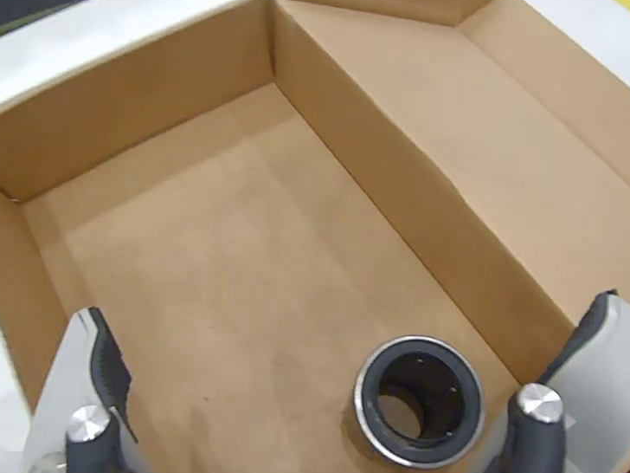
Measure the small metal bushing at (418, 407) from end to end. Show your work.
Actual size ≈ 5.1 cm
Endpoints: (418, 335), (418, 468)
Size in the image = 468 - 335 = 133 px
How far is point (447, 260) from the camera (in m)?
0.233
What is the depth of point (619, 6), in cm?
130.2
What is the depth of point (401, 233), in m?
0.263
